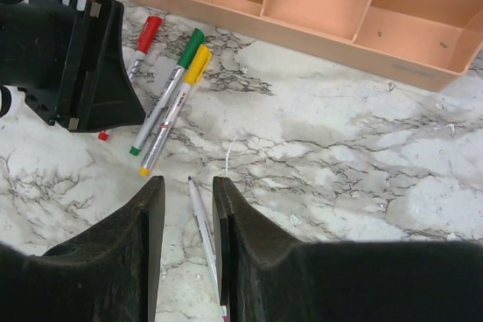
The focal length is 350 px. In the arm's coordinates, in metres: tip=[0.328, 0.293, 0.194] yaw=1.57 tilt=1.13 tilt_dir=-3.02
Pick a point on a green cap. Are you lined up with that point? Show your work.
Green cap: pixel (198, 38)
Spot straight below the gripper: (242, 202)
Error right in the image: about -0.035 m
Error up in the image: about 0.160 m
Image right, in the arm's axes = (cos(yaw), sin(yaw)) = (cos(1.57), sin(1.57)) = (0.001, 1.000)
Image up, in the arm's axes = (-sin(yaw), cos(yaw)) = (-1.000, 0.001)
Move = error right * image right + error up * image up = -0.035 * (0.001, 1.000) + 0.160 * (-1.000, 0.001) = (-0.160, -0.035) m
Target = tip + move = (0.328, 0.293) + (-0.160, -0.035) = (0.168, 0.258) m
Distance to move = sqrt((-0.160)^2 + (-0.035)^2) = 0.164 m
Lined up (within 0.02 m)? 0.164 >= 0.02, so no
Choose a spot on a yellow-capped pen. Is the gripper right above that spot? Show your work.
Yellow-capped pen: pixel (201, 59)
Spot straight below the gripper: (242, 202)
Error right in the image: about -0.033 m
Error up in the image: about 0.137 m
Image right, in the arm's axes = (cos(yaw), sin(yaw)) = (cos(1.57), sin(1.57)) = (0.001, 1.000)
Image up, in the arm's axes = (-sin(yaw), cos(yaw)) = (-1.000, 0.001)
Move = error right * image right + error up * image up = -0.033 * (0.001, 1.000) + 0.137 * (-1.000, 0.001) = (-0.137, -0.033) m
Target = tip + move = (0.328, 0.293) + (-0.137, -0.033) = (0.191, 0.260) m
Distance to move = sqrt((-0.137)^2 + (-0.033)^2) = 0.141 m
Lined up (within 0.02 m)? 0.141 >= 0.02, so no
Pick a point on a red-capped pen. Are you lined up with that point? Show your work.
Red-capped pen: pixel (153, 23)
Spot straight below the gripper: (242, 202)
Error right in the image: about -0.082 m
Error up in the image: about 0.183 m
Image right, in the arm's axes = (cos(yaw), sin(yaw)) = (cos(1.57), sin(1.57)) = (0.001, 1.000)
Image up, in the arm's axes = (-sin(yaw), cos(yaw)) = (-1.000, 0.001)
Move = error right * image right + error up * image up = -0.082 * (0.001, 1.000) + 0.183 * (-1.000, 0.001) = (-0.183, -0.082) m
Target = tip + move = (0.328, 0.293) + (-0.183, -0.082) = (0.145, 0.211) m
Distance to move = sqrt((-0.183)^2 + (-0.082)^2) = 0.201 m
Lined up (within 0.02 m)? 0.201 >= 0.02, so no
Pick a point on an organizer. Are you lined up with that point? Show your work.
Organizer: pixel (387, 3)
Spot straight below the gripper: (242, 202)
Error right in the image: about 0.138 m
Error up in the image: about 0.168 m
Image right, in the arm's axes = (cos(yaw), sin(yaw)) = (cos(1.57), sin(1.57)) = (0.001, 1.000)
Image up, in the arm's axes = (-sin(yaw), cos(yaw)) = (-1.000, 0.001)
Move = error right * image right + error up * image up = 0.138 * (0.001, 1.000) + 0.168 * (-1.000, 0.001) = (-0.168, 0.138) m
Target = tip + move = (0.328, 0.293) + (-0.168, 0.138) = (0.160, 0.431) m
Distance to move = sqrt((-0.168)^2 + 0.138^2) = 0.217 m
Lined up (within 0.02 m)? 0.217 >= 0.02, so no
